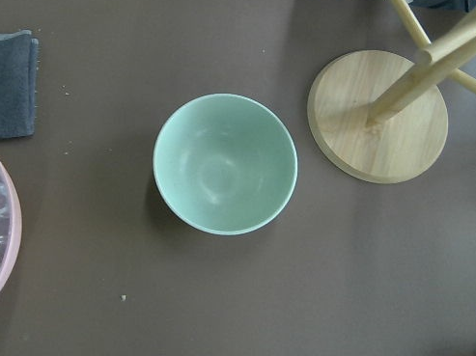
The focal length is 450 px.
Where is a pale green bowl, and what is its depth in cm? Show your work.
Pixel: (225, 164)
Edges: (153, 164), (297, 164)
Span in pixels = 297 - 153 = 144 px
Physical span ≈ 13.5 cm
Depth = focal length * physical span / span in pixels = 450 * 13.5 / 144 = 42.2 cm
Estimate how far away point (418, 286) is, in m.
0.439
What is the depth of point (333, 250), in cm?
44.9
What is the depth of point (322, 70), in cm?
50.2
